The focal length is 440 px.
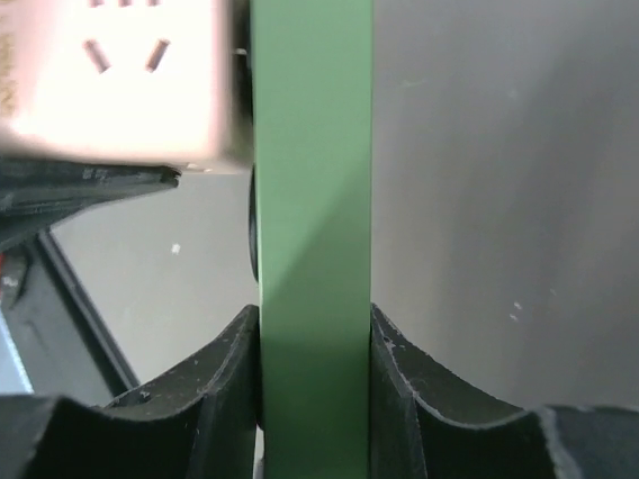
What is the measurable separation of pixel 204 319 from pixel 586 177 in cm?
24.9

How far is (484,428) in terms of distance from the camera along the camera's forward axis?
1.58 inches

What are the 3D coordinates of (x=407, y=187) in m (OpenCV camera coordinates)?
(0.044, -0.026, 0.220)

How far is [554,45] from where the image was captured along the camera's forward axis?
18.2 centimetres

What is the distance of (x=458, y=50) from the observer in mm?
207

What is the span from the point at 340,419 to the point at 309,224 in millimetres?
50

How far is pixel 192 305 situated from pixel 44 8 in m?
0.244

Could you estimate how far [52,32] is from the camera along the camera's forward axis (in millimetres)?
102

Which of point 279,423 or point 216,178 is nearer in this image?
point 279,423

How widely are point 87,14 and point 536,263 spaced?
0.578ft

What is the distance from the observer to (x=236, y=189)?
296 millimetres

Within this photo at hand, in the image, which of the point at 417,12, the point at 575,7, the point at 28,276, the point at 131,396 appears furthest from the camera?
the point at 28,276

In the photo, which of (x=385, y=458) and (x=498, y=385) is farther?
(x=498, y=385)

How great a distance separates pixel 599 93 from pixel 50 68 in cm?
18.6

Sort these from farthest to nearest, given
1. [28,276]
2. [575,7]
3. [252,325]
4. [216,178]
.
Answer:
[28,276] > [216,178] > [575,7] > [252,325]

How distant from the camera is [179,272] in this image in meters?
0.333

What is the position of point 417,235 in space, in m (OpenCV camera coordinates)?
(0.048, -0.002, 0.216)

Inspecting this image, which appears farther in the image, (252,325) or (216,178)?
(216,178)

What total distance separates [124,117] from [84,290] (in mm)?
381

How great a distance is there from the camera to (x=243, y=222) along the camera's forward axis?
29.1 cm

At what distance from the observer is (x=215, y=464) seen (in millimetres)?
75

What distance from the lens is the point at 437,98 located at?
0.213m

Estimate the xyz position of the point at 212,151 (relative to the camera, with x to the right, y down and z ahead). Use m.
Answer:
(-0.026, -0.021, 0.107)
